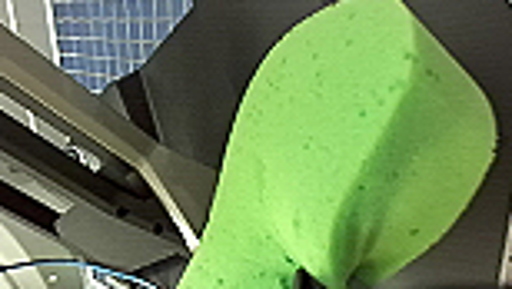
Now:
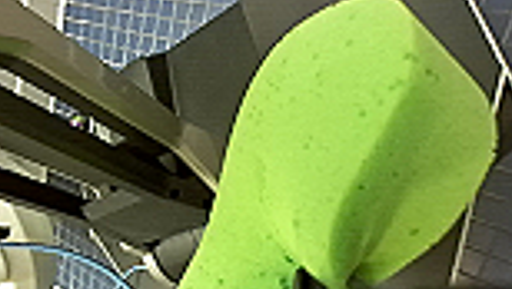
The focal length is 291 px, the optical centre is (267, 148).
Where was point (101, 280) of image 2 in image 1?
hidden
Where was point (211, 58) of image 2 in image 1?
[182, 70]
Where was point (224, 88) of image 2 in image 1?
[200, 104]
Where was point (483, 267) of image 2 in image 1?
out of view
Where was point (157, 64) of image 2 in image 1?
[132, 85]
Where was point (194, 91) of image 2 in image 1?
[173, 110]
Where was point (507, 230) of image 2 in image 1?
out of view
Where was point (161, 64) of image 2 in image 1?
[136, 84]
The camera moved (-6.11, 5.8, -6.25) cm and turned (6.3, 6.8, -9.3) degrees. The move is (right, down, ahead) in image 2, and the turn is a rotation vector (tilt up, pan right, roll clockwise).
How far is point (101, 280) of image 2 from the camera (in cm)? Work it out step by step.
In image 1: hidden, so can't triangulate
Depth by eye ~ 96.2 cm
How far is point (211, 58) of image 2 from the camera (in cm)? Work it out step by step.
In image 1: (182, 70)
Lens distortion: small
With the camera's turn undone = (182, 70) rotated by (-6.3, -6.8, 9.3) degrees = (158, 85)
Shift in x = 158 - 211 = -53 px
Pixels from centre = 158 - 267 = -109 px
Depth = (focal length * move right - pixels from centre * move ahead) / shift = (291 * (-6.11) - (-109) * (-6.25)) / (-53) = (-1778.01 - 681.25) / (-53) = -2459.26 / (-53) = 46.4 cm
